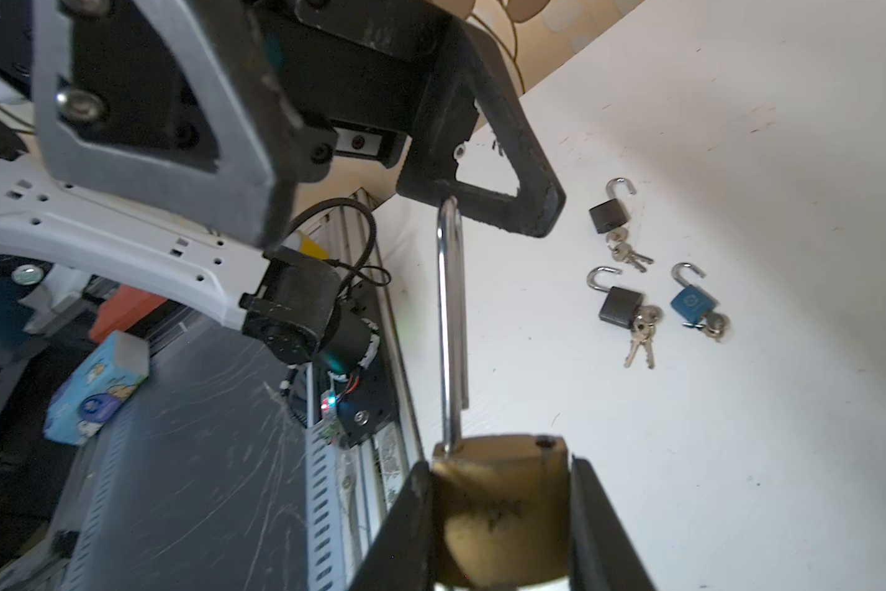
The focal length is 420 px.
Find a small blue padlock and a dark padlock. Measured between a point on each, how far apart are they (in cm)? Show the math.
Small blue padlock: at (693, 301), depth ≈ 33.9 cm
Dark padlock: at (622, 304), depth ≈ 36.5 cm
Offset across the image ≈ 5.0 cm
Depth offset = 36.5 - 33.9 = 2.6 cm
Straight-line distance = √(offset across the image² + depth offset²) = √(5.0² + 2.6²) = 5.6 cm
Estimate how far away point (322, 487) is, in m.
0.412
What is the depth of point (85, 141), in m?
0.088
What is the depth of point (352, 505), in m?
0.387
